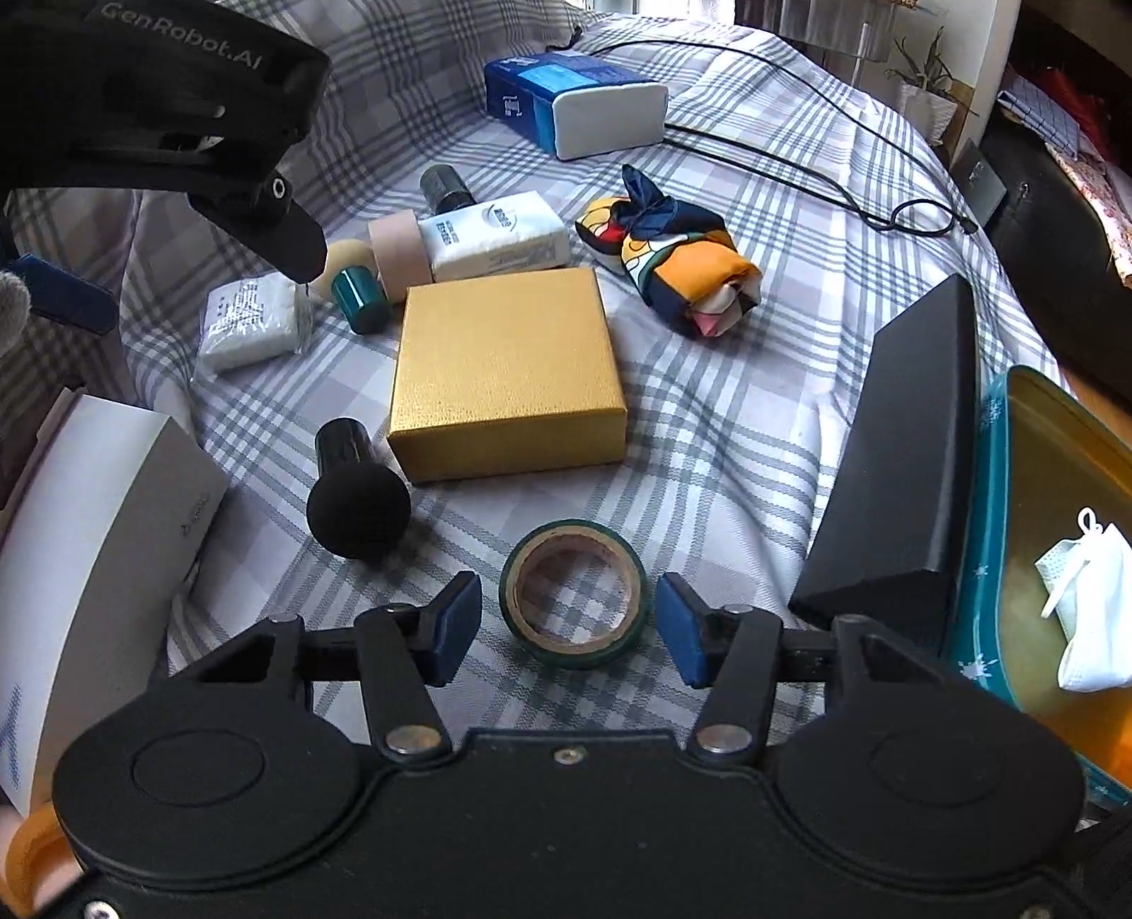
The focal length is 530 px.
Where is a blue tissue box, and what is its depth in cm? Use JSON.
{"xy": [575, 103], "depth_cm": 31.1}
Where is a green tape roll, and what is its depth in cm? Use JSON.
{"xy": [556, 537], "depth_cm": 15.7}
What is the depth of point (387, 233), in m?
0.230
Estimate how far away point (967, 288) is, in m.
0.178
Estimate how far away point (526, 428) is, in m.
0.180
